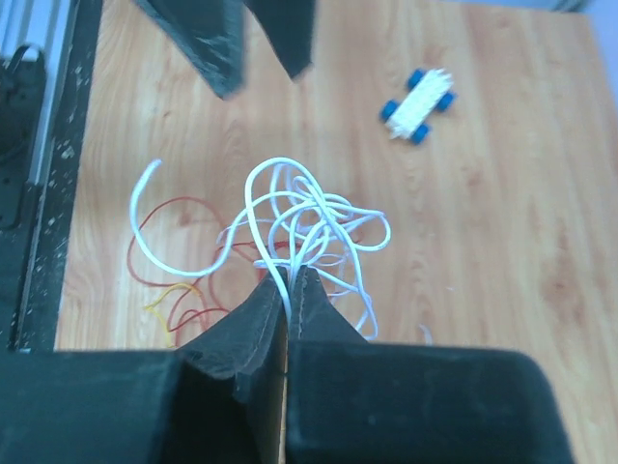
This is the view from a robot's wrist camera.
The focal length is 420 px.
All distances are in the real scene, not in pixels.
(1) Tell me the distance between the spot at (x=137, y=254) and the spot at (x=398, y=42). Tell me briefly.
Solution: Approximately 43.5 cm.
(2) Judging from the image, how far is the spot at (x=109, y=213) from the spot at (x=102, y=31)? Answer in a sentence.
Solution: That's roughly 23.7 cm.
(3) is the camera less than 120 cm away from the spot at (x=130, y=117)
Solution: yes
(4) What depth does the camera see the spot at (x=348, y=317) at? Answer in a sentence.
Solution: It's about 44.2 cm away.
(5) Tell me if the spot at (x=418, y=47) is beyond 30 cm from the camera.
Solution: yes
(6) Determine the additional camera distance of the spot at (x=398, y=42) over the spot at (x=109, y=213). Tell me briefly.
Solution: by 13.0 cm
(7) depth check: the spot at (x=137, y=254) vs the spot at (x=102, y=31), which is farther
Tell me briefly.
Solution: Looks like the spot at (x=102, y=31).
